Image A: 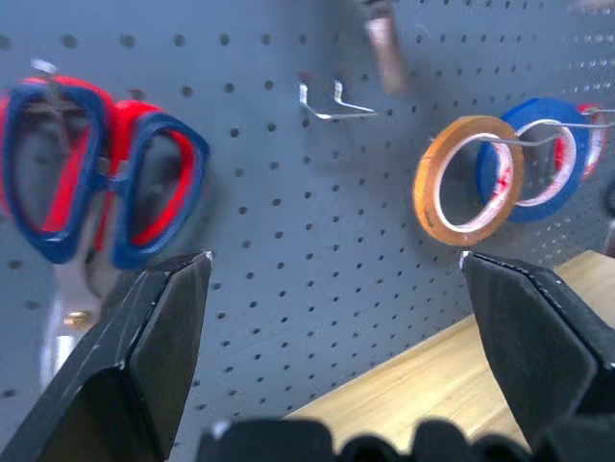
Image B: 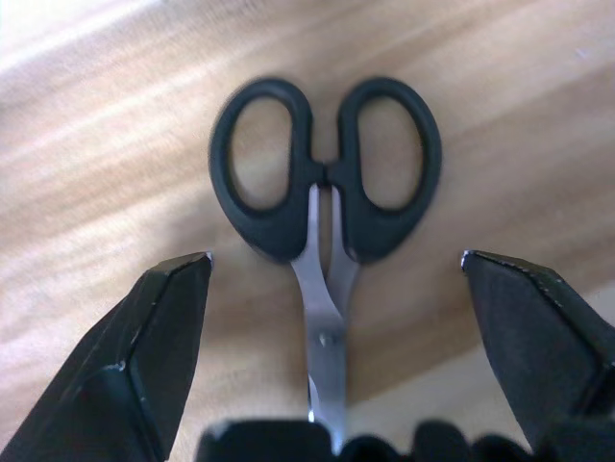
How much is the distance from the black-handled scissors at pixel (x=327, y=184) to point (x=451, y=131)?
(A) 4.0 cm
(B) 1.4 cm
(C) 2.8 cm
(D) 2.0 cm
(A) 4.0 cm
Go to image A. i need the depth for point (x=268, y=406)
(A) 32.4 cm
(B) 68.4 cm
(A) 32.4 cm
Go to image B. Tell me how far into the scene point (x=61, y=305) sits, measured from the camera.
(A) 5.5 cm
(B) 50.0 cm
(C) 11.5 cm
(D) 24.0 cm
(C) 11.5 cm
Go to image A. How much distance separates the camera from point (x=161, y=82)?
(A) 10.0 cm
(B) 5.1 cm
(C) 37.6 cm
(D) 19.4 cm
(D) 19.4 cm
